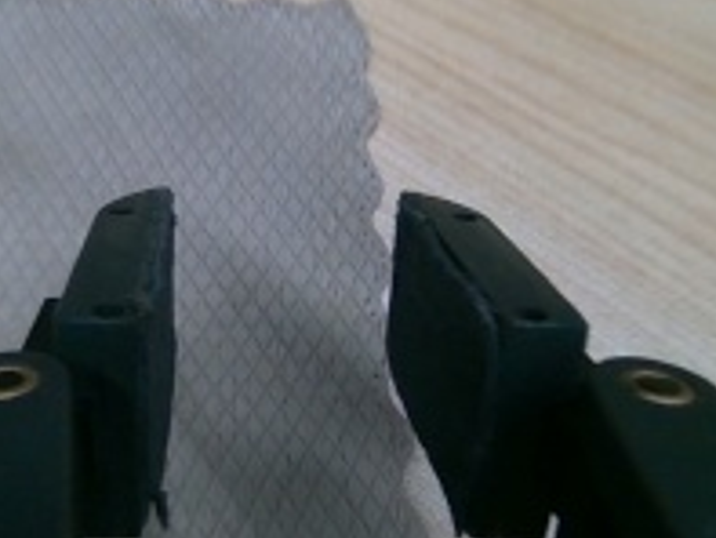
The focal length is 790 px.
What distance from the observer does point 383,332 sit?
12.3 cm

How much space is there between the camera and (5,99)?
0.124m

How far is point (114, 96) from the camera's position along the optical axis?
0.129 metres

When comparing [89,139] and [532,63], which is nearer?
[89,139]

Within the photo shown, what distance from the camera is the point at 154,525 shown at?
0.350 ft

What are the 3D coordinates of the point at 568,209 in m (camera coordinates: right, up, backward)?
(0.034, 0.010, -0.137)

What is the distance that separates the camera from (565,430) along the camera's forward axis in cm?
7.5

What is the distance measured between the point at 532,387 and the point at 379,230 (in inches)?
2.29

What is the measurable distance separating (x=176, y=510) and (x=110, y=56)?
76 millimetres

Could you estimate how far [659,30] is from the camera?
0.155 m

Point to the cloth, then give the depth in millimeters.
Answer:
(176, 107), 130 millimeters

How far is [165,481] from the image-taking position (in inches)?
4.28

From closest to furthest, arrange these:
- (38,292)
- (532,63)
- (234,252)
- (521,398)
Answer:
1. (521,398)
2. (38,292)
3. (234,252)
4. (532,63)

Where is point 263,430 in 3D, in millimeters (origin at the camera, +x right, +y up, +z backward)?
(-14, -23, -114)

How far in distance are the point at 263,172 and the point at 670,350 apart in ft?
0.225

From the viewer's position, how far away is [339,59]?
0.140m

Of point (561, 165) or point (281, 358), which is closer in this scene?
point (281, 358)

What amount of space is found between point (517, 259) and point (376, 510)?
1.88 inches
